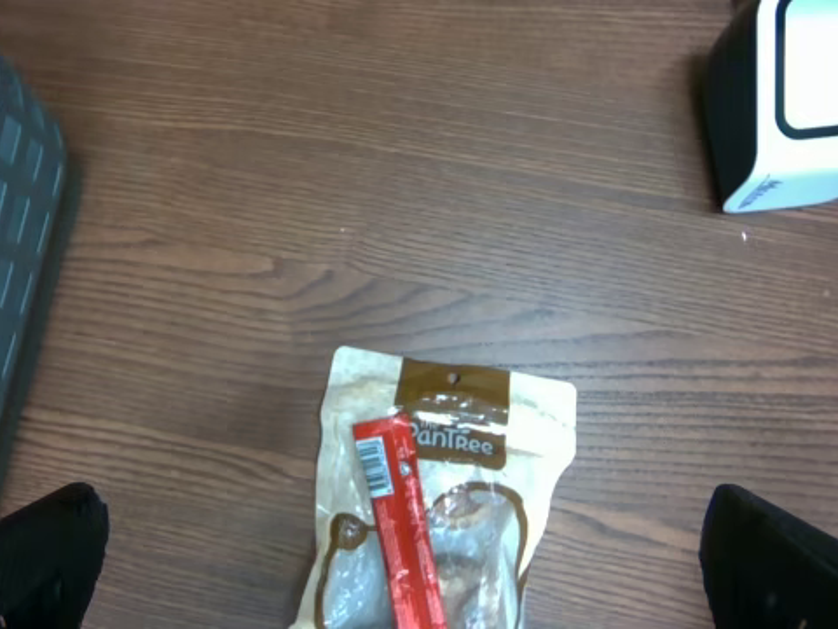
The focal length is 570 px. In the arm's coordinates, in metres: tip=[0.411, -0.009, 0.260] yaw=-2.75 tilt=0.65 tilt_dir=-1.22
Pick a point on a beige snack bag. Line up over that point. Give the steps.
Beige snack bag: at (493, 416)
Where the gripper would land: (381, 455)
Gap right in the picture ≈ 0.068 m
Gap up in the picture ≈ 0.023 m
Picture right, in the arm's axes = (cos(yaw), sin(yaw)) = (cos(-2.75), sin(-2.75)) = (-0.924, -0.382)
Picture up, in the arm's axes = (-sin(yaw), cos(yaw)) = (0.382, -0.924)
Move = gap right * picture right + gap up * picture up = 0.068 * (-0.924, -0.382) + 0.023 * (0.382, -0.924) = (-0.054, -0.047) m
Target = tip + move = (0.411, -0.009) + (-0.054, -0.047) = (0.357, -0.056) m
Length of the move = sqrt((-0.054)^2 + (-0.047)^2) = 0.072 m
Lined up to begin with (within 0.02 m)? 0.072 >= 0.02, so no
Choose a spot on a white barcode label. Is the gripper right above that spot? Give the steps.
White barcode label: at (369, 446)
Where the gripper would land: (381, 455)
Gap right in the picture ≈ -0.008 m
Gap up in the picture ≈ 0.005 m
Picture right, in the arm's axes = (cos(yaw), sin(yaw)) = (cos(-2.75), sin(-2.75)) = (-0.924, -0.382)
Picture up, in the arm's axes = (-sin(yaw), cos(yaw)) = (0.382, -0.924)
Move = gap right * picture right + gap up * picture up = -0.008 * (-0.924, -0.382) + 0.005 * (0.382, -0.924) = (0.009, -0.002) m
Target = tip + move = (0.411, -0.009) + (0.009, -0.002) = (0.420, -0.011) m
Length of the move = sqrt(0.009^2 + (-0.002)^2) = 0.009 m
Lined up (within 0.02 m)? 0.009 < 0.02, so yes
